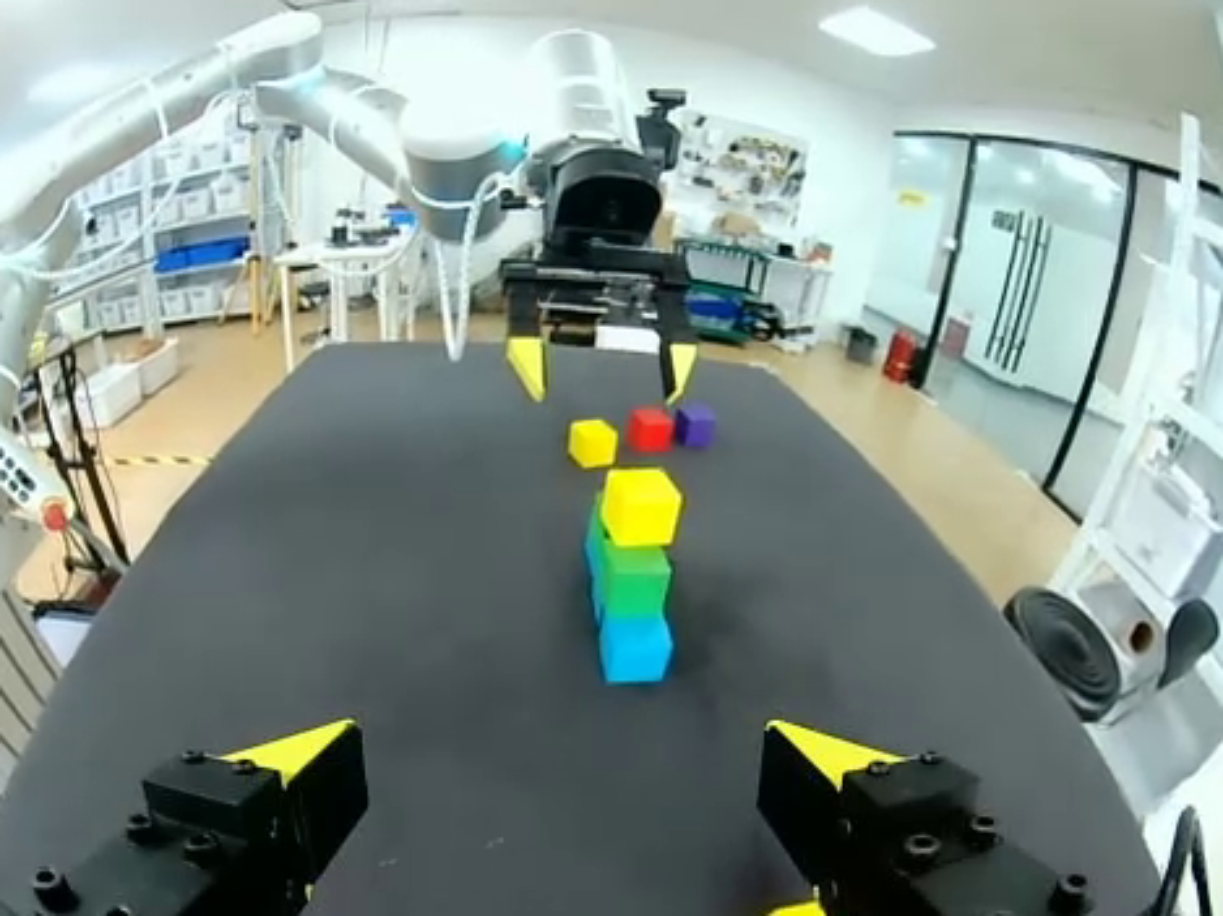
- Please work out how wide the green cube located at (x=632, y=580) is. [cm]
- 3.4 cm.
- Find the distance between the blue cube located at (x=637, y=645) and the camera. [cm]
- 27.0 cm.
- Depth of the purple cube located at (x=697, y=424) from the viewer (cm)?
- 52.1 cm.
